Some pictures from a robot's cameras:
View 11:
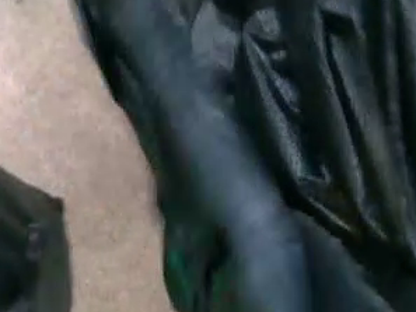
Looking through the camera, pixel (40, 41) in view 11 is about 714 millimetres away.
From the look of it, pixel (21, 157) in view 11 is 601 millimetres from the camera.
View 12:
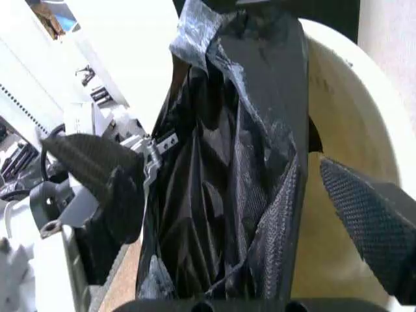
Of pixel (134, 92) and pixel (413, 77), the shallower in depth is pixel (413, 77).
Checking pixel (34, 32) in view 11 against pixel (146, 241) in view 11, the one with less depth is pixel (146, 241) in view 11.
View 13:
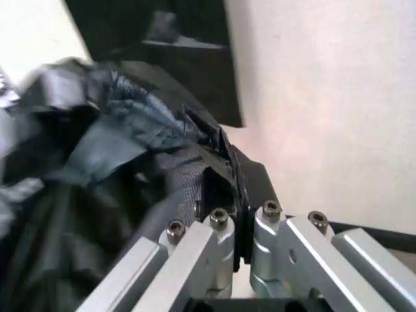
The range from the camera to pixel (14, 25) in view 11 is 717 millimetres.
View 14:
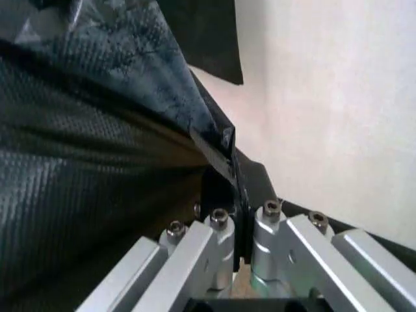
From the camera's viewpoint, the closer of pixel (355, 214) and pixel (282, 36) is pixel (282, 36).
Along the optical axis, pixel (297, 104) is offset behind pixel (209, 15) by 72 millimetres.
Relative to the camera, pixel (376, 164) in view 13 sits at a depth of 415 millimetres.
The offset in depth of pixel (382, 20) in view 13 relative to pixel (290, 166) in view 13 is -212 millimetres.
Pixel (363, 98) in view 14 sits 312 millimetres from the camera.
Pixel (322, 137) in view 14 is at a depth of 385 millimetres.
